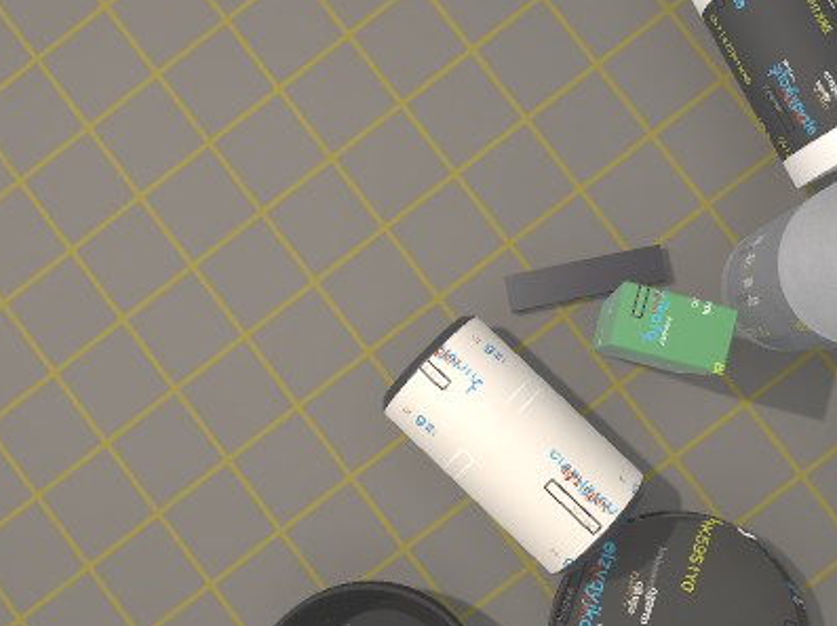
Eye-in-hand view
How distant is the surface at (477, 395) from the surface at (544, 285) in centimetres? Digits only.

8.3

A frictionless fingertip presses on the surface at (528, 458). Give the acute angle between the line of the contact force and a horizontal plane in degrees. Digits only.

86

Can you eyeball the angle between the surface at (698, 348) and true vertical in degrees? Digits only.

90

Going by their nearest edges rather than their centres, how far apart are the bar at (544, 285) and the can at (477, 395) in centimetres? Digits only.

1.9

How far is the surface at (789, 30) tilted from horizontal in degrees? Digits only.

18

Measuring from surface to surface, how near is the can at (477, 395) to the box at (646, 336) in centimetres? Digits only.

2.8

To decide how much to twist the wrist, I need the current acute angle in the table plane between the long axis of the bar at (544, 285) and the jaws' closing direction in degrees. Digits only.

12

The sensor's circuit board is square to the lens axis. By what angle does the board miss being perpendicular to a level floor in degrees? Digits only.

82

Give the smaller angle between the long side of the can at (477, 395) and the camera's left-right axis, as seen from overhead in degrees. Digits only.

44

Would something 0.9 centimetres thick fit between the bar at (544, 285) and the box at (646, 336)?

No

